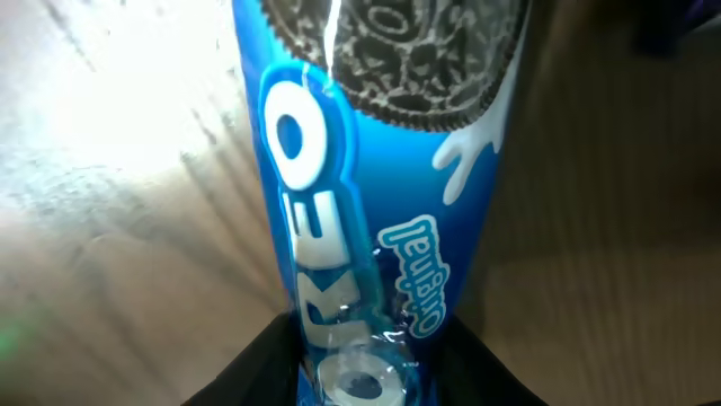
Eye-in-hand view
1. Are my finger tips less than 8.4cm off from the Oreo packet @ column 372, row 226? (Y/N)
Y
